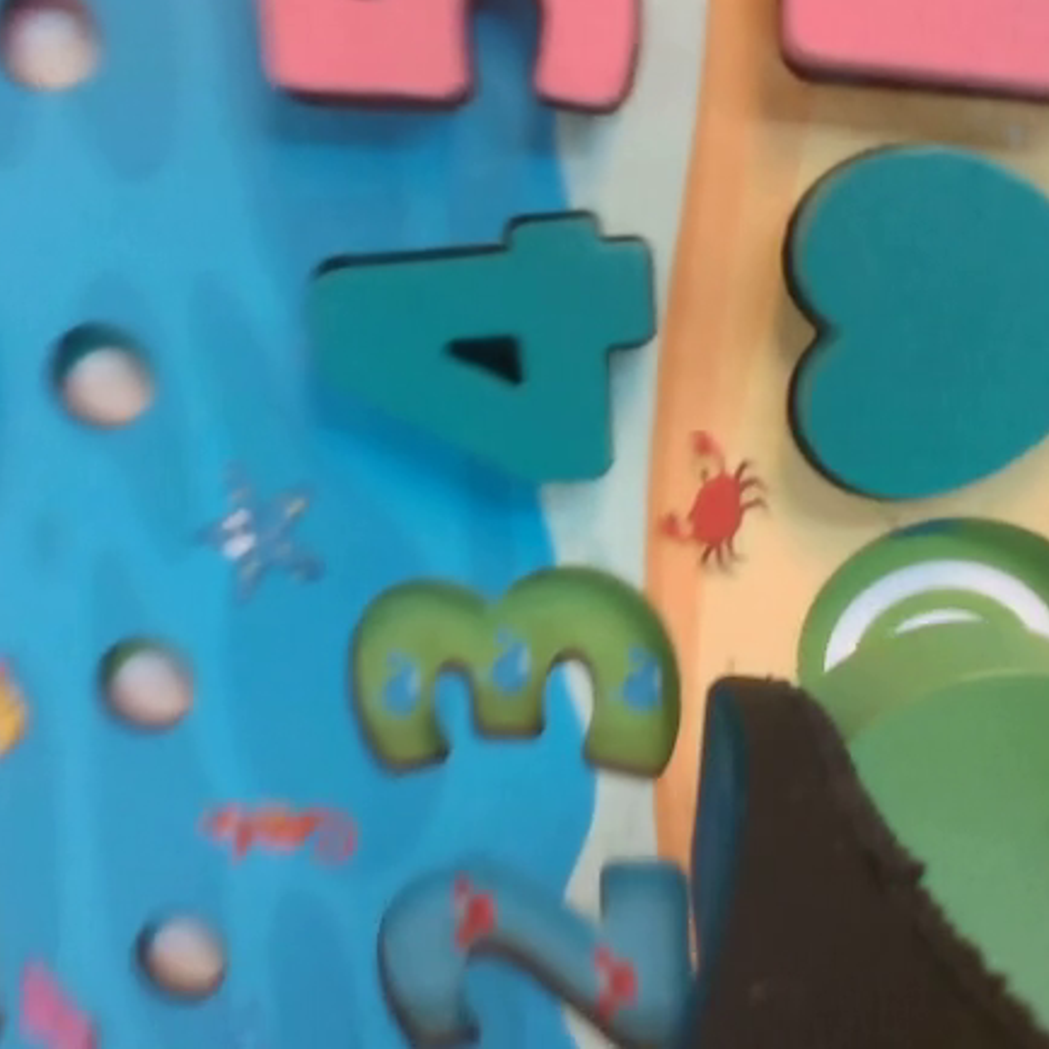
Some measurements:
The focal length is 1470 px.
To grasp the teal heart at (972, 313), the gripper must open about 3.5 cm.
